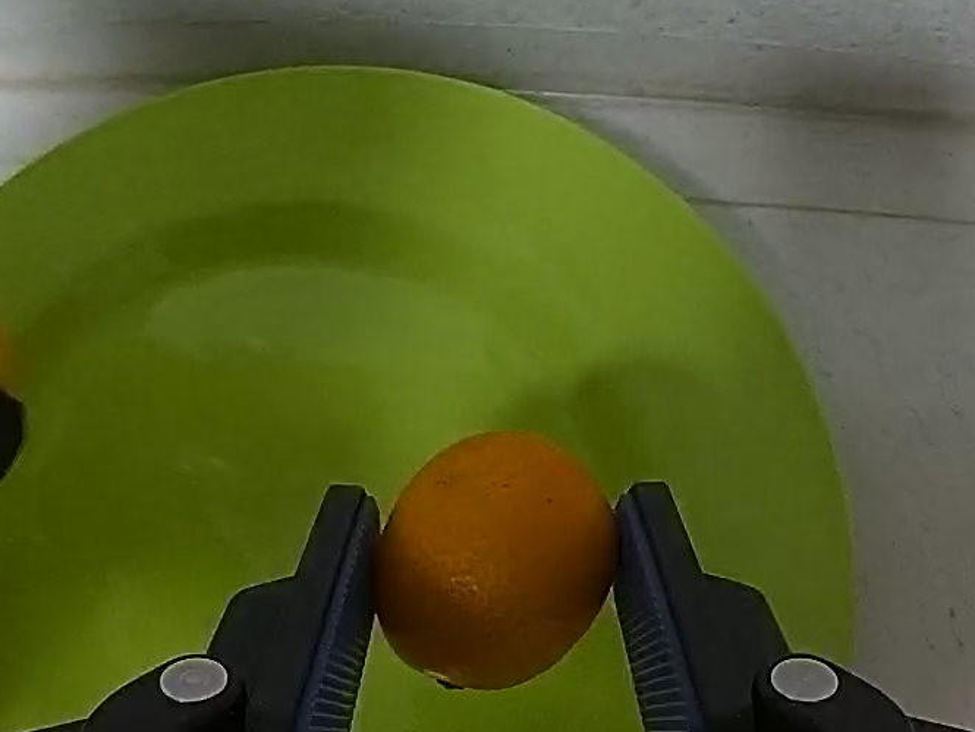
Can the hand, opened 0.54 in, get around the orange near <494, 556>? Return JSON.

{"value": false}

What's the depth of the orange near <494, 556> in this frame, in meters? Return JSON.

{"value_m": 0.102}

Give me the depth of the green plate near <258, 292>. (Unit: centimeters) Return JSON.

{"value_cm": 19.6}

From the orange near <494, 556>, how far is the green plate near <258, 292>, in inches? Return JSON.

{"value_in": 4.4}

